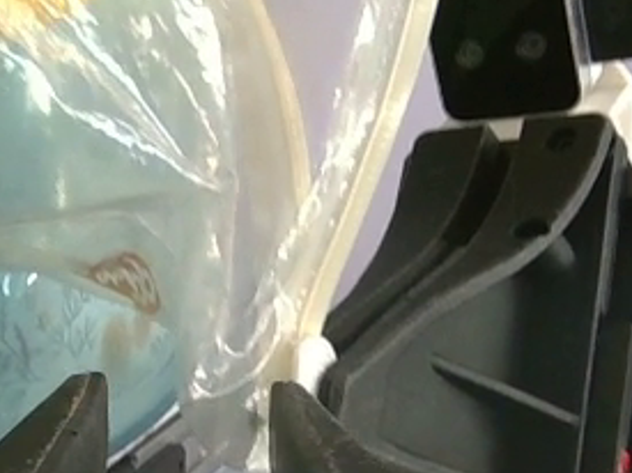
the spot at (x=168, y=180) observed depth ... 6 in.
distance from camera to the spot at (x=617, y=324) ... 9 in.
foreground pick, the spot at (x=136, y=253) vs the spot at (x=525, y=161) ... The spot at (x=136, y=253).
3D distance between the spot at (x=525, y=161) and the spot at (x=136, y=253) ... 4 in.
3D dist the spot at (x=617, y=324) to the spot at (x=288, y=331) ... 4 in.
